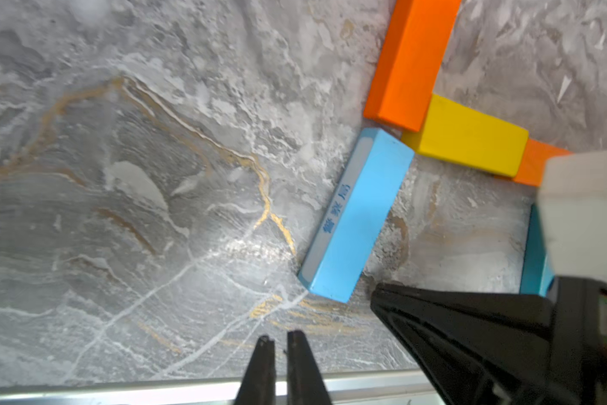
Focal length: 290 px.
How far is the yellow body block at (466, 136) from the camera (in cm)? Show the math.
True size ≈ 3.0 cm
Edge pixels: (456, 163), (476, 111)
Size in the image = √((476 - 456)² + (163 - 111)²) = 56 px
Distance from the camera = focal length × true size / size in the image = 290 × 3.0 / 56 = 15.5 cm
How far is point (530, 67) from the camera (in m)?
0.196
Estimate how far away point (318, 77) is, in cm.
14.1
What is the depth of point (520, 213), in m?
0.225
